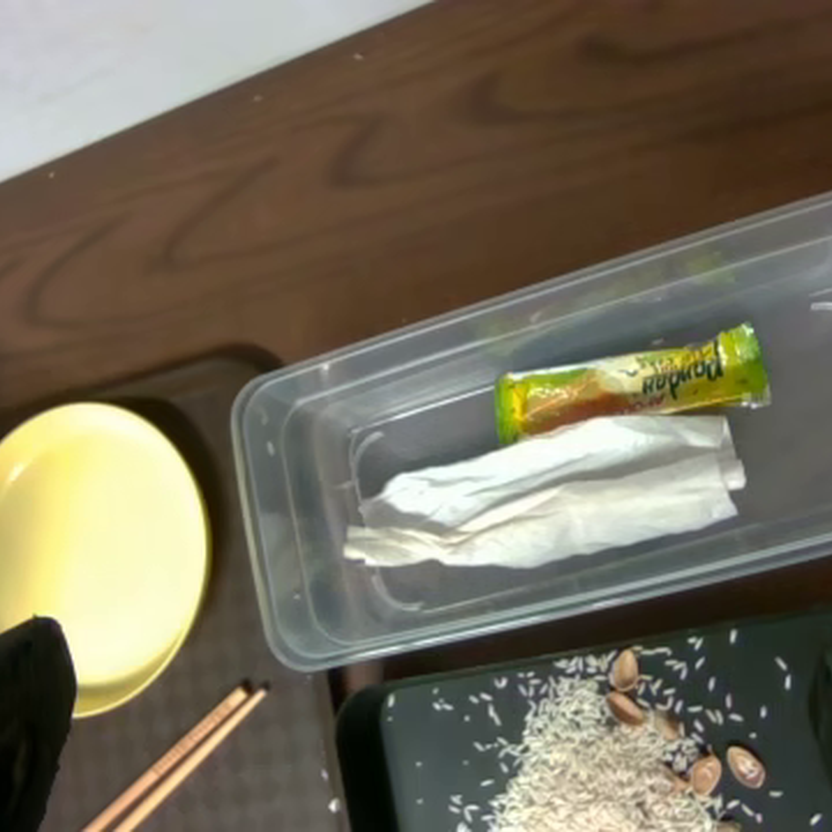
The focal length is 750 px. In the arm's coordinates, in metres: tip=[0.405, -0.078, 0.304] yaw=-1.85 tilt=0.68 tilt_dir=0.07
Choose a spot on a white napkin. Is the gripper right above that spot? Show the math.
White napkin: at (615, 481)
Spot straight below the gripper: (592, 597)
Gap right in the image ≈ 0.014 m
Gap up in the image ≈ 0.055 m
Image right, in the arm's axes = (cos(yaw), sin(yaw)) = (cos(-1.85), sin(-1.85)) = (-0.276, -0.961)
Image up, in the arm's axes = (-sin(yaw), cos(yaw)) = (0.961, -0.276)
Move = gap right · image right + gap up · image up = 0.014 · (-0.276, -0.961) + 0.055 · (0.961, -0.276) = (0.049, -0.029) m
Target = tip + move = (0.405, -0.078) + (0.049, -0.029) = (0.454, -0.107) m
Distance to move = √(0.049² + (-0.029)²) = 0.057 m
Lined up (within 0.02 m)? 0.057 ≥ 0.02, so no
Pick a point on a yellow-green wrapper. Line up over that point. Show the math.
Yellow-green wrapper: at (678, 380)
Spot straight below the gripper: (592, 597)
Gap right in the image ≈ 0.046 m
Gap up in the image ≈ 0.105 m
Image right, in the arm's axes = (cos(yaw), sin(yaw)) = (cos(-1.85), sin(-1.85)) = (-0.276, -0.961)
Image up, in the arm's axes = (-sin(yaw), cos(yaw)) = (0.961, -0.276)
Move = gap right · image right + gap up · image up = 0.046 · (-0.276, -0.961) + 0.105 · (0.961, -0.276) = (0.088, -0.073) m
Target = tip + move = (0.405, -0.078) + (0.088, -0.073) = (0.493, -0.151) m
Distance to move = √(0.088² + (-0.073)²) = 0.114 m
Lined up to begin with (within 0.02 m)? 0.114 ≥ 0.02, so no
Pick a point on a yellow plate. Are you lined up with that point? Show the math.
Yellow plate: at (82, 523)
Spot straight below the gripper: (592, 597)
Gap right in the image ≈ -0.315 m
Gap up in the image ≈ 0.041 m
Image right, in the arm's axes = (cos(yaw), sin(yaw)) = (cos(-1.85), sin(-1.85)) = (-0.276, -0.961)
Image up, in the arm's axes = (-sin(yaw), cos(yaw)) = (0.961, -0.276)
Move = gap right · image right + gap up · image up = -0.315 · (-0.276, -0.961) + 0.041 · (0.961, -0.276) = (0.126, 0.291) m
Target = tip + move = (0.405, -0.078) + (0.126, 0.291) = (0.531, 0.213) m
Distance to move = √(0.126² + 0.291²) = 0.317 m
Lined up (within 0.02 m)? 0.317 ≥ 0.02, so no
